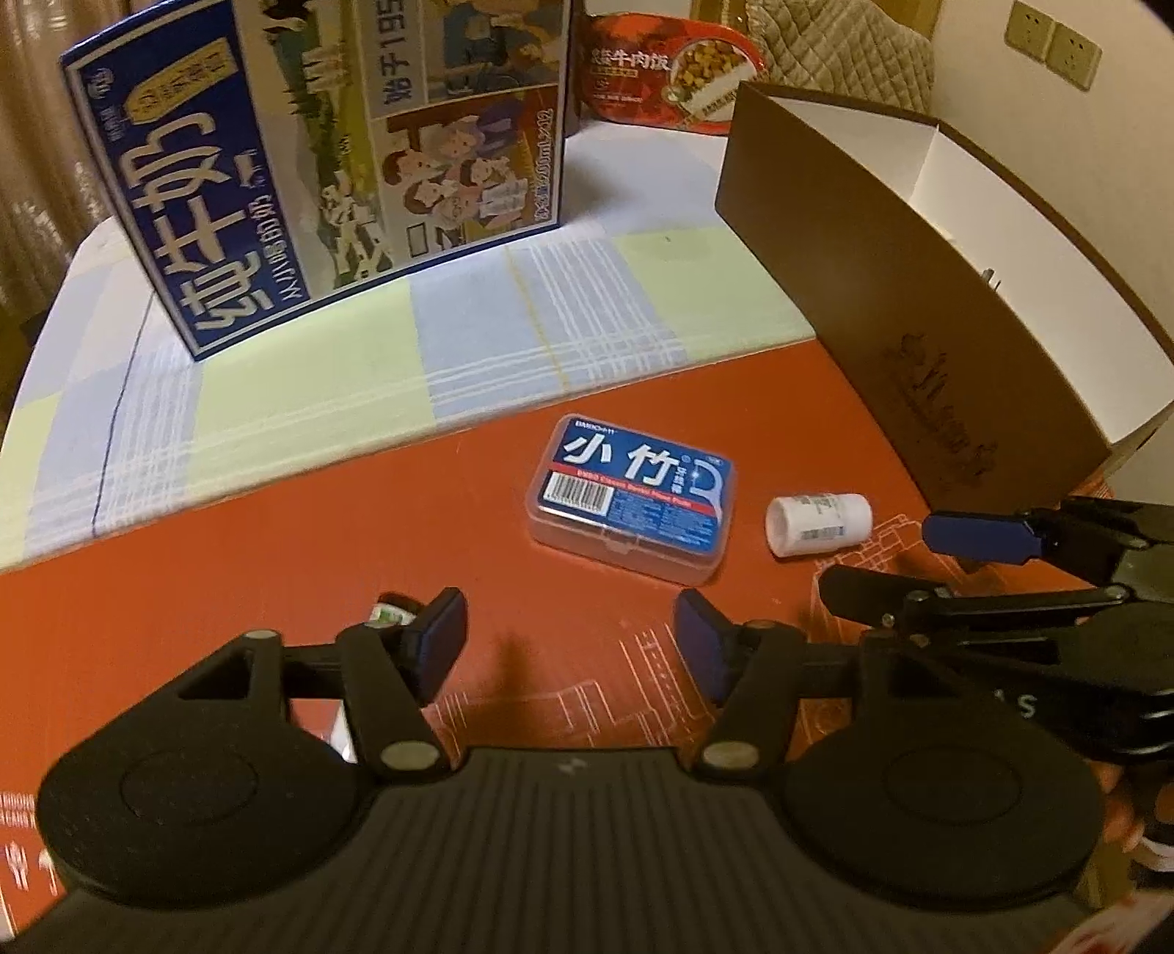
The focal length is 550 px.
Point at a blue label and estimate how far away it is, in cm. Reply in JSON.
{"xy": [617, 478], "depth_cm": 22.6}
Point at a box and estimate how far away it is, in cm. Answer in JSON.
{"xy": [287, 157], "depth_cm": 23.0}
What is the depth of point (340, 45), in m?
0.195
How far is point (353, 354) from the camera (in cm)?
29.9
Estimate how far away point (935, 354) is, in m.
0.231
